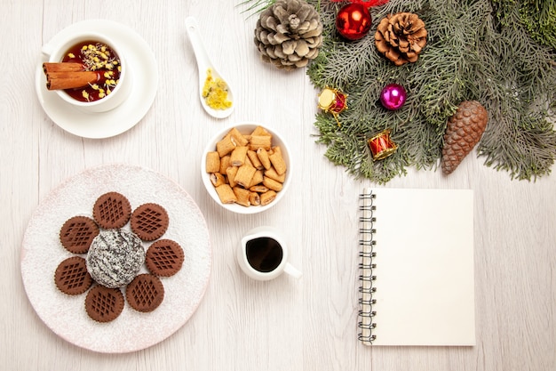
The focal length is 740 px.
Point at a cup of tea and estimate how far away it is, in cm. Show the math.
Pixel: (87, 71)
Edge pixels: (43, 44), (128, 95)
Apparent size = sqrt((128 - 43)^2 + (95 - 44)^2) = 99 px
Actual size: about 12.1 cm
Depth = focal length * actual size / apparent size = 740 * 12.1 / 99 = 90.4 cm
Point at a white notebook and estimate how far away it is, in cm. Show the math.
Pixel: (417, 268)
Edge pixels: (415, 189), (418, 344)
Apparent size = sqrt((418 - 415)^2 + (344 - 189)^2) = 155 px
Actual size: about 20.5 cm
Depth = focal length * actual size / apparent size = 740 * 20.5 / 155 = 97.9 cm
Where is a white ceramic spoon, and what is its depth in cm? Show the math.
Pixel: (204, 68)
Edge pixels: (188, 17), (223, 117)
Apparent size = sqrt((223 - 188)^2 + (117 - 17)^2) = 106 px
Actual size: about 13.8 cm
Depth = focal length * actual size / apparent size = 740 * 13.8 / 106 = 96.3 cm
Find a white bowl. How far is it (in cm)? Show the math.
Pixel: (245, 131)
Edge pixels: (212, 198), (280, 134)
Apparent size = sqrt((280 - 212)^2 + (198 - 134)^2) = 93 px
Actual size: about 11.6 cm
Depth = focal length * actual size / apparent size = 740 * 11.6 / 93 = 92.3 cm
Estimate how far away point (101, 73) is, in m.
0.910
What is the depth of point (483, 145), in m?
0.998
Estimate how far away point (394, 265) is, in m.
0.978
